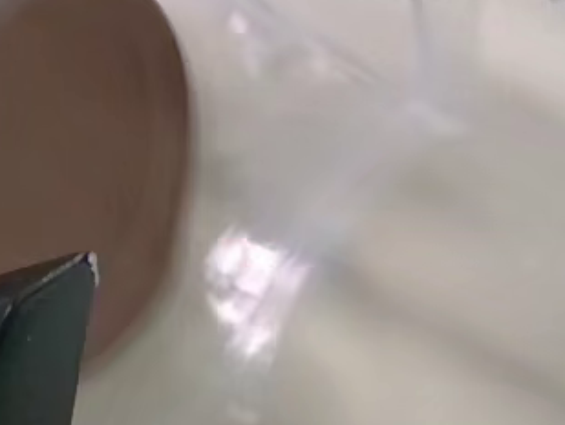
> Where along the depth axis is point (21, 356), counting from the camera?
74 mm
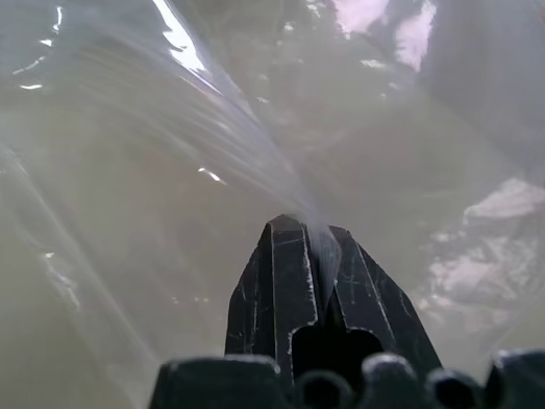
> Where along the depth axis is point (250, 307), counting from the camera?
67 mm
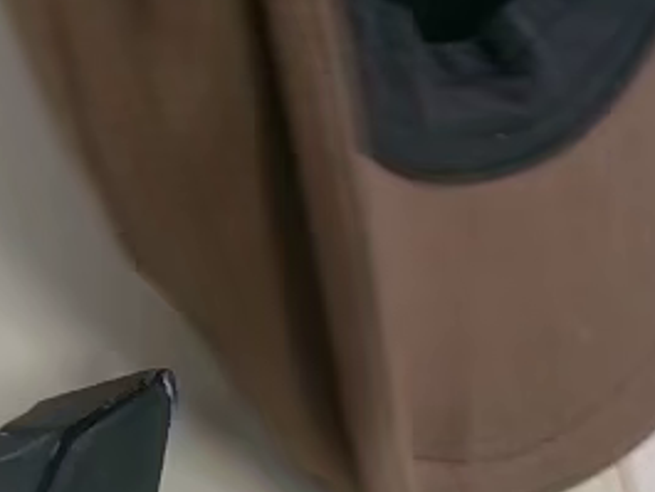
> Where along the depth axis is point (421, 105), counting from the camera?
159 mm
